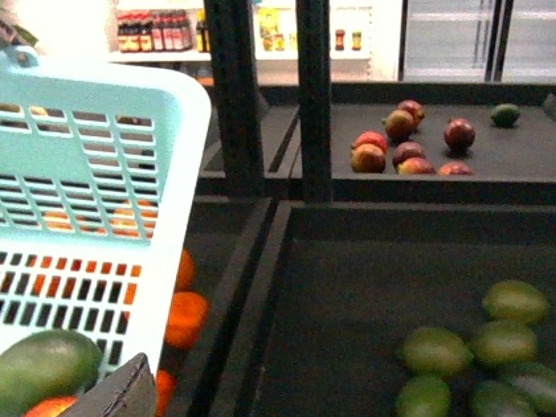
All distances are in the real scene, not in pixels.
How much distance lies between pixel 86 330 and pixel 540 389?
49.6 centimetres

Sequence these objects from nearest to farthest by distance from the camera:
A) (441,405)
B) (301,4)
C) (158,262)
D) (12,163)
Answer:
1. (158,262)
2. (12,163)
3. (441,405)
4. (301,4)

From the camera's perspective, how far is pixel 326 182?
36.10 inches

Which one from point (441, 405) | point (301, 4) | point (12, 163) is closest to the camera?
point (12, 163)

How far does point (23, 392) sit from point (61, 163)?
169 mm

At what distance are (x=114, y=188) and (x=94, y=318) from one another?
0.382 feet

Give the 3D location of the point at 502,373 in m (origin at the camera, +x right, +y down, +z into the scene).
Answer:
(0.276, 0.203, 0.618)

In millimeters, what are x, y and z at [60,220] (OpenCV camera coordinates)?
(-188, 11, 468)

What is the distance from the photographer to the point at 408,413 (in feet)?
1.846

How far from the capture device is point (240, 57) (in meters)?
0.817

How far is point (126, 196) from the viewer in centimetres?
42.9

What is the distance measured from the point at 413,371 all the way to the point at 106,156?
1.517 feet

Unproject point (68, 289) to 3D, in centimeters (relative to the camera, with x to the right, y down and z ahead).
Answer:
(-18.3, 7.1, 46.9)

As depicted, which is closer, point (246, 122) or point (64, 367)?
point (64, 367)

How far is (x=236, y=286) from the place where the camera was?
0.571 meters

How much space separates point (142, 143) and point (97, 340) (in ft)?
0.563

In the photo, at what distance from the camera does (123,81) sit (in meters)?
0.352

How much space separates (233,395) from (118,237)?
196 millimetres

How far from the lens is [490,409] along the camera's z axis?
21.85 inches

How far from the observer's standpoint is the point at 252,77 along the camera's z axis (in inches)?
33.54

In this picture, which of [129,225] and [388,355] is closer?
[129,225]

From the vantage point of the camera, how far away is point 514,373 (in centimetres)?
60.7

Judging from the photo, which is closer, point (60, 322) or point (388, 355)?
point (60, 322)
